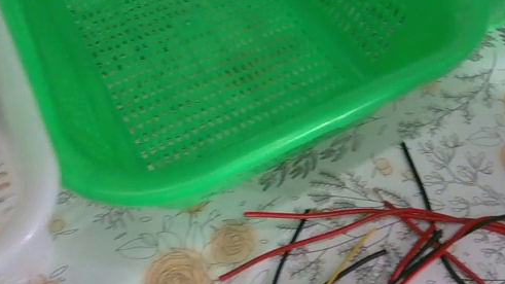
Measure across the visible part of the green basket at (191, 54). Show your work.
Real size ≈ 21.9 cm
Opposite edges: (25, 65), (454, 65)
Size in pixels = 454 − 25 = 429 px
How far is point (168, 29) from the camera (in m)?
0.341
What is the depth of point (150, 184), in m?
0.167
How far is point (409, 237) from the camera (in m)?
0.259
